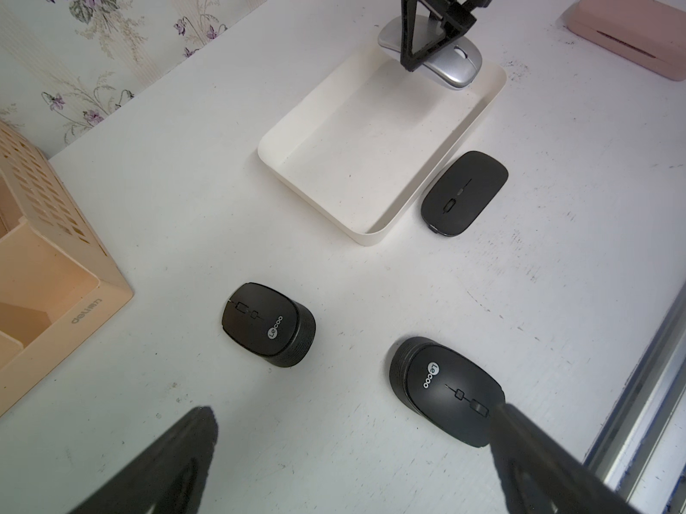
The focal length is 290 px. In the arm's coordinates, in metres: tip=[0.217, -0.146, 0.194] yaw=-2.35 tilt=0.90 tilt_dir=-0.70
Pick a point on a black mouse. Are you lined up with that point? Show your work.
Black mouse: pixel (440, 384)
Where the gripper would land if lowered straight down: (375, 403)
Gap right in the picture: about 0.055 m
Gap up in the picture: about 0.014 m
Picture right, in the arm's axes = (cos(yaw), sin(yaw)) = (cos(-2.35), sin(-2.35)) = (-0.703, -0.711)
Picture up, in the arm's axes = (-sin(yaw), cos(yaw)) = (0.711, -0.703)
Move = gap right * picture right + gap up * picture up = 0.055 * (-0.703, -0.711) + 0.014 * (0.711, -0.703) = (-0.029, -0.049) m
New position = tip + move = (0.217, -0.146) + (-0.029, -0.049) = (0.188, -0.195) m
Distance to move = sqrt((-0.029)^2 + (-0.049)^2) = 0.057 m
Lined up (within 0.02 m)? 0.057 >= 0.02, so no
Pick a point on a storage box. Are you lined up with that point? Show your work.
Storage box: pixel (35, 284)
Where the gripper would land if lowered straight down: (375, 403)
Gap right in the picture: about -0.342 m
Gap up in the picture: about 0.105 m
Picture right, in the arm's axes = (cos(yaw), sin(yaw)) = (cos(-2.35), sin(-2.35)) = (-0.703, -0.711)
Picture up, in the arm's axes = (-sin(yaw), cos(yaw)) = (0.711, -0.703)
Move = gap right * picture right + gap up * picture up = -0.342 * (-0.703, -0.711) + 0.105 * (0.711, -0.703) = (0.315, 0.169) m
New position = tip + move = (0.217, -0.146) + (0.315, 0.169) = (0.532, 0.023) m
Distance to move = sqrt(0.315^2 + 0.169^2) = 0.357 m
Lined up (within 0.02 m)? 0.357 >= 0.02, so no
